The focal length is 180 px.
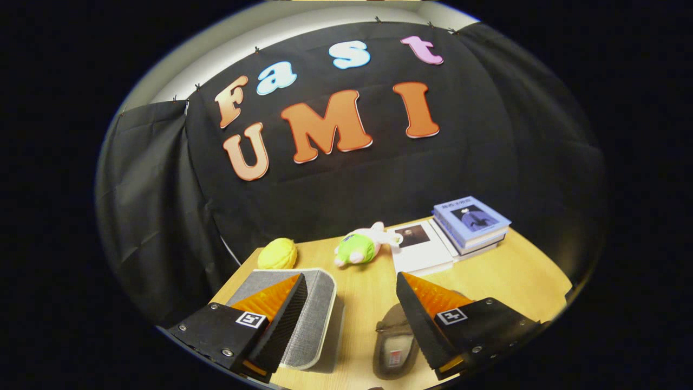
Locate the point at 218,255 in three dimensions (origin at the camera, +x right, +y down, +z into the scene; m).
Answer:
(-0.860, 0.401, 0.870)

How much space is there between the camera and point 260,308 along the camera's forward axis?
3.20 inches

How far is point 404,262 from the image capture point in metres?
0.444

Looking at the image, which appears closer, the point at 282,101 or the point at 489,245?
the point at 489,245

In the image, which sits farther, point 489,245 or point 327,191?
point 327,191

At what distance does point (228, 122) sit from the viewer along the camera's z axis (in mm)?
713

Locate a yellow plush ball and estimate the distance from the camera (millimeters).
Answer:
[278, 253], 574 millimeters

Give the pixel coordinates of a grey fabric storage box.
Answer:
(318, 309)

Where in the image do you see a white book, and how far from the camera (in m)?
(418,246), 0.493 m

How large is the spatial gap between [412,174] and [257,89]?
924 mm

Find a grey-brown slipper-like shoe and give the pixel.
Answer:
(394, 346)

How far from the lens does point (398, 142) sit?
695 mm

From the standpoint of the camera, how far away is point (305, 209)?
851 millimetres

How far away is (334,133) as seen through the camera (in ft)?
2.315

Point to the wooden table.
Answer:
[509, 271]

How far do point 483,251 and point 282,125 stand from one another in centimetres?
96.2

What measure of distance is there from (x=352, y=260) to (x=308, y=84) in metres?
0.838

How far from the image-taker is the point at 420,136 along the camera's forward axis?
0.676 m

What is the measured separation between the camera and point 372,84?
609 millimetres

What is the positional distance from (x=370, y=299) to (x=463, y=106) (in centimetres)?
95.2

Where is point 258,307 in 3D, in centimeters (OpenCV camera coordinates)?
(-5.8, 7.6, 8.2)
